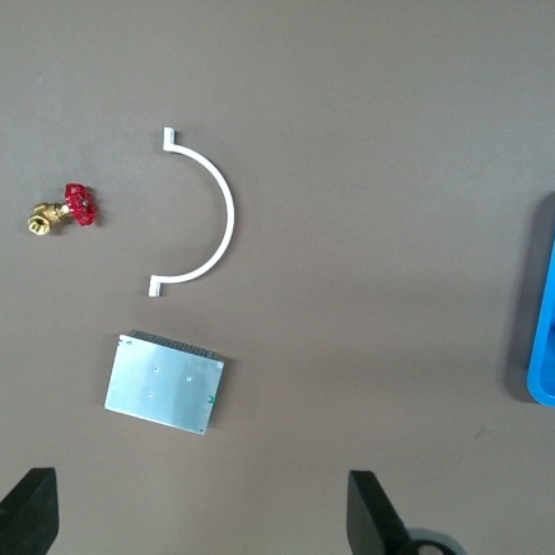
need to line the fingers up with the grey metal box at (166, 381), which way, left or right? left
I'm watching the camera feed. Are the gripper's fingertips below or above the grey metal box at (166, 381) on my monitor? below
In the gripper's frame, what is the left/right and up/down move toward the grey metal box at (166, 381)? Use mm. 72 left and 62 down
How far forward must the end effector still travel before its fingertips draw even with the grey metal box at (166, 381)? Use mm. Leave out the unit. 433
